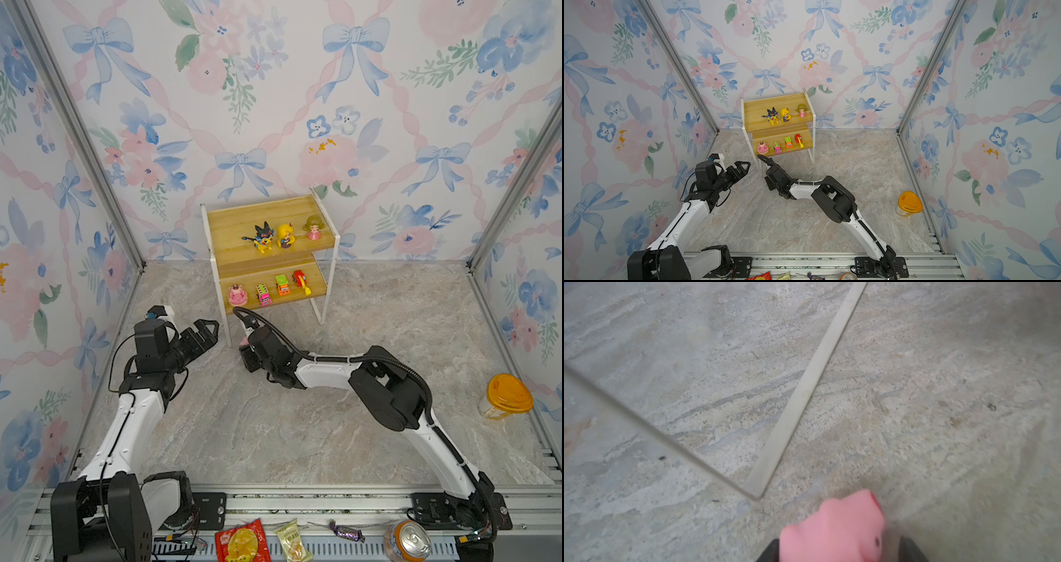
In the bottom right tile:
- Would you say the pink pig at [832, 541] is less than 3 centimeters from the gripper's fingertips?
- Yes
